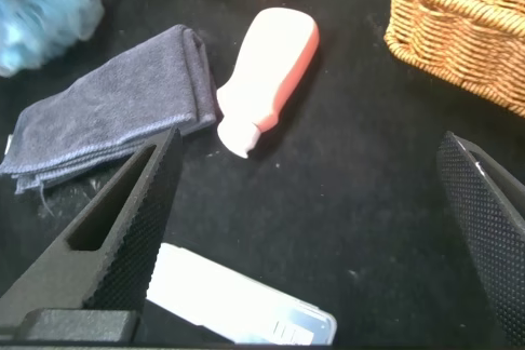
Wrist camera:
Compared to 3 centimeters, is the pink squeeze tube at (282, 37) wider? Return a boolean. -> True
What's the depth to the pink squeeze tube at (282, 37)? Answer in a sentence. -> The camera is 25.7 centimeters from the pink squeeze tube at (282, 37).
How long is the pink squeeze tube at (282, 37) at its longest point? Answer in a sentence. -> My estimate is 11.4 centimeters.
